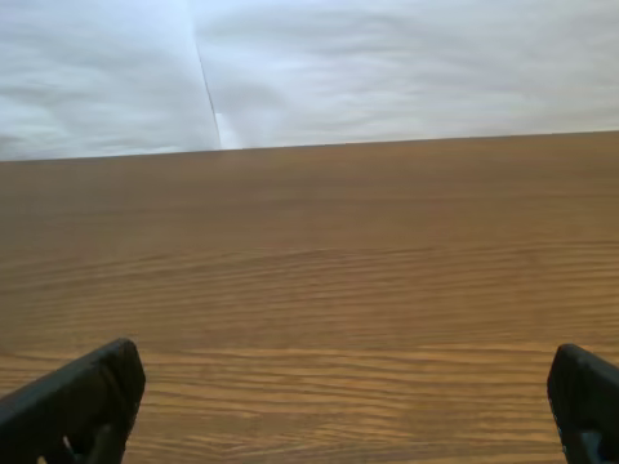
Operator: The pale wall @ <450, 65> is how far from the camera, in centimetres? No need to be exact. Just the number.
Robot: 55
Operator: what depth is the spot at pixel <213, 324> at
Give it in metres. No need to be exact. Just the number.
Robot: 0.36
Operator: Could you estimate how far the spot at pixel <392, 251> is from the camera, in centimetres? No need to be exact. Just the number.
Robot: 41
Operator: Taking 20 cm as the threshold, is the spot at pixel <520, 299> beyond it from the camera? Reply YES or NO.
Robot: YES
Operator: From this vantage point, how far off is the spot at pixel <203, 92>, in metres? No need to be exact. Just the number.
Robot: 0.62
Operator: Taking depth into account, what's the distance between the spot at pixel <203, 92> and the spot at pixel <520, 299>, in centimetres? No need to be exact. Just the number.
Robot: 50
